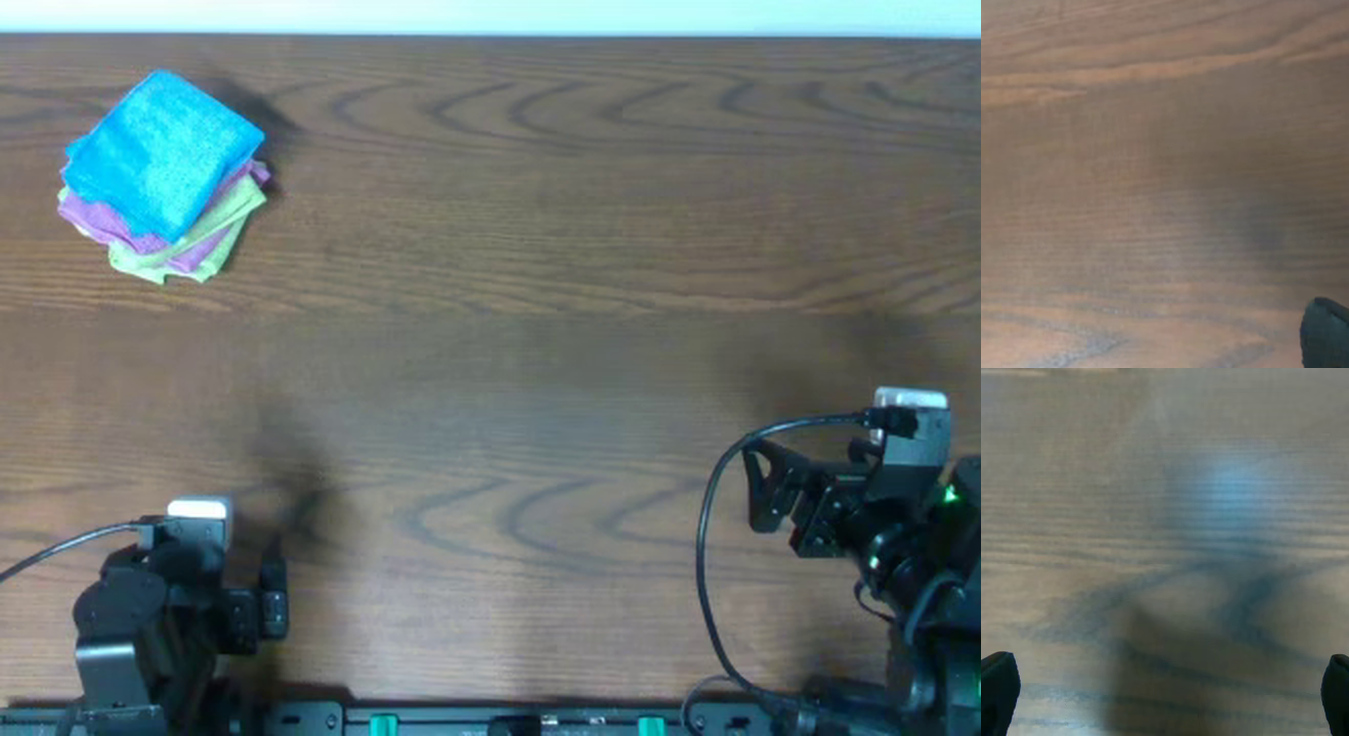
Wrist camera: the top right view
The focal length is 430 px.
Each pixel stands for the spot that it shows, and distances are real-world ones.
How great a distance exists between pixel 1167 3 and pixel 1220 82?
9.0cm

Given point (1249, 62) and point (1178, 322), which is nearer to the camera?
point (1178, 322)

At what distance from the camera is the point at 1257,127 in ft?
0.97

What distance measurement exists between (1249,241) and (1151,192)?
6.8 cm

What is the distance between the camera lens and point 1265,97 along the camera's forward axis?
0.997 ft

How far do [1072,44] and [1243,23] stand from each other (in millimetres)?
135

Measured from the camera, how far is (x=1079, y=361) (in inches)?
10.01

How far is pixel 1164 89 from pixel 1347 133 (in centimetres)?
12.1

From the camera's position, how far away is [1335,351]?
0.09 m

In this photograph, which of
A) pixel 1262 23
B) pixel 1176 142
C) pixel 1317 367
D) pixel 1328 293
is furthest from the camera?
pixel 1262 23

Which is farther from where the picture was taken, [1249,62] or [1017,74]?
[1017,74]

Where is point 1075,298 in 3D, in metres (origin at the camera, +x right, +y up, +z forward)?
(-0.057, -0.073, 0.269)

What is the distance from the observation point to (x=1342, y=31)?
314mm

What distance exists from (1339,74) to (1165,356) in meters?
0.21

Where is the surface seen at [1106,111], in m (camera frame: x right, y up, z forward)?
(-0.045, 0.054, 0.319)

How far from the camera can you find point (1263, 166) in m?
0.28

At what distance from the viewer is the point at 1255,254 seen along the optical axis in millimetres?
265

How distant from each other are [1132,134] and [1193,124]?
0.140ft

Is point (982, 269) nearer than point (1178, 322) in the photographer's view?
No

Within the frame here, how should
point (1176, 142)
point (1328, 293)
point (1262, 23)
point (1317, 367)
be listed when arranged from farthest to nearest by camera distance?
point (1262, 23) > point (1176, 142) > point (1328, 293) > point (1317, 367)

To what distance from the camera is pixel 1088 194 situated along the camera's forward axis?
0.30 m

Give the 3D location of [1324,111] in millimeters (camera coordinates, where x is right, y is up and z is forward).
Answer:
(98, 46, 293)

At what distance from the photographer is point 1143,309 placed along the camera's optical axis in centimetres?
26.1
